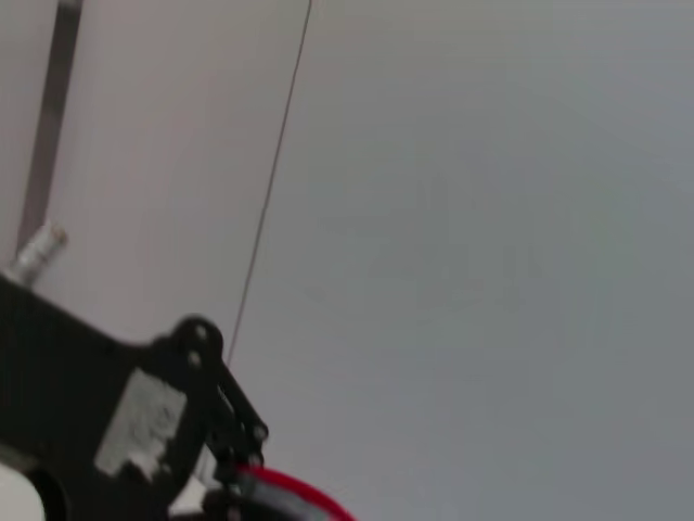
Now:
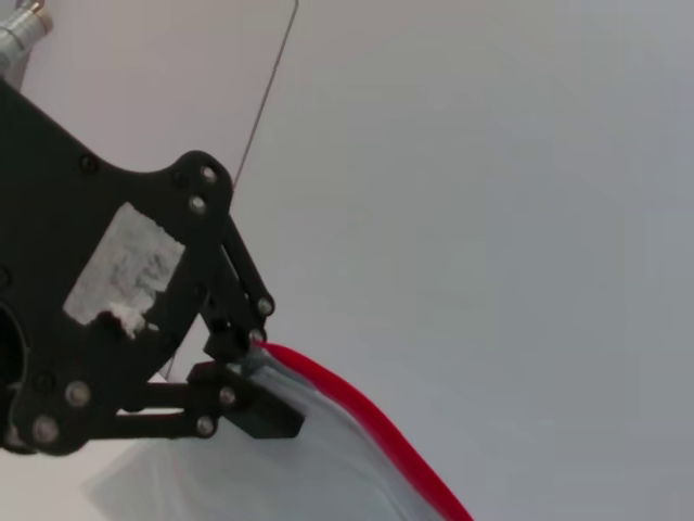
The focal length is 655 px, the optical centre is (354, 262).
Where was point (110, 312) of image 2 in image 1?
[130, 460]
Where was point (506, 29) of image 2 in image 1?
[466, 130]
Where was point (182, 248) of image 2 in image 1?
[184, 396]
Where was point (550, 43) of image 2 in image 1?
[506, 138]
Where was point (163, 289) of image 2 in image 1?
[171, 434]
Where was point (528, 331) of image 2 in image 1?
[530, 400]
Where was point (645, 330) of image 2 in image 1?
[636, 387]
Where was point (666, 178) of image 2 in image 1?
[628, 245]
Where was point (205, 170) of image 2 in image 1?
[199, 329]
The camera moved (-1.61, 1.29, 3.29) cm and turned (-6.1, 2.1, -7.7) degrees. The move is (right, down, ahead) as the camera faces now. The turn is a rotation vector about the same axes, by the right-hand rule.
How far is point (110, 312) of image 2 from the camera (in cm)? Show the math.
In image 1: (130, 460)
Lens distortion: small
With the camera's turn undone = (130, 460) rotated by (6.1, -2.1, 7.7) degrees = (89, 356)
Parallax in y = 356 − 312 = 44 px
Pixels from centre = 356 − 262 = 94 px
Depth = (focal length × move down − pixels from centre × move ahead) / parallax = (655 × 1.29 − 94 × 3.29) / 44 = (844.95 − 309.26) / 44 = 535.69 / 44 = 12.2 cm
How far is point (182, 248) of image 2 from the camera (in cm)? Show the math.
In image 1: (184, 396)
Lens distortion: small
With the camera's turn undone = (184, 396) rotated by (6.1, -2.1, 7.7) degrees = (149, 301)
Parallax in y = 301 − 248 = 53 px
Pixels from centre = 301 − 262 = 39 px
Depth = (focal length × move down − pixels from centre × move ahead) / parallax = (655 × 1.29 − 39 × 3.29) / 53 = (844.95 − 128.31) / 53 = 716.64 / 53 = 13.5 cm
